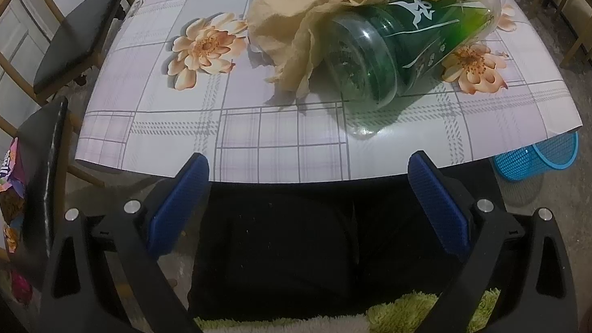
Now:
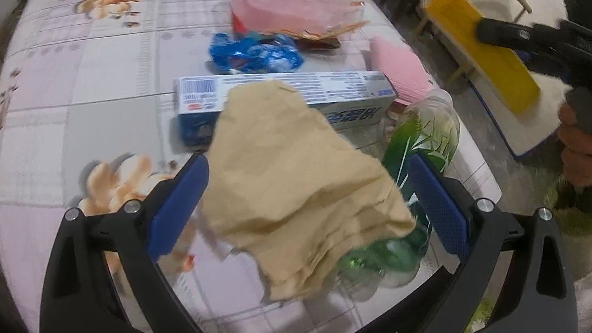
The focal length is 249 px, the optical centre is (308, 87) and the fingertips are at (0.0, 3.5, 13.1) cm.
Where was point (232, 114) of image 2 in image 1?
out of view
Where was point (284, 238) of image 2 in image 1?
[294, 38]
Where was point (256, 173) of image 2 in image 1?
out of view
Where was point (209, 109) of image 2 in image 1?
out of view
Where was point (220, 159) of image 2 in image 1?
out of view
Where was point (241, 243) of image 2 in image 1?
[267, 47]
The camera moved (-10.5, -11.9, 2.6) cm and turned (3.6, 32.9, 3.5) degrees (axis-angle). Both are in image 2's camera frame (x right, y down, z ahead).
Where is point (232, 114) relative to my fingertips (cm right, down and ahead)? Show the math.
Same point in image 1: out of view, so can't triangulate
Depth by eye ≈ 15.7 cm
Right of the camera ≈ -5.0 cm
Down from the camera ≈ 1.8 cm
Offset = (right, down, depth) − fingertips = (-5.0, 1.8, 15.7) − (0.0, 3.5, 13.1) = (-5.0, -1.7, 2.6) cm
If I closed now, would that point be between the fingertips? no
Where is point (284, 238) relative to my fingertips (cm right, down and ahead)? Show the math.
Same point in image 1: (294, 38)
Lens distortion: too large to triangulate
Depth by eye ≈ 14.4 cm
Right of the camera ≈ -1.7 cm
Down from the camera ≈ 10.1 cm
Offset = (right, down, depth) − fingertips = (-1.7, 10.1, 14.4) − (0.0, 3.5, 13.1) = (-1.7, 6.6, 1.3) cm
If I closed now, would that point be between the fingertips? no
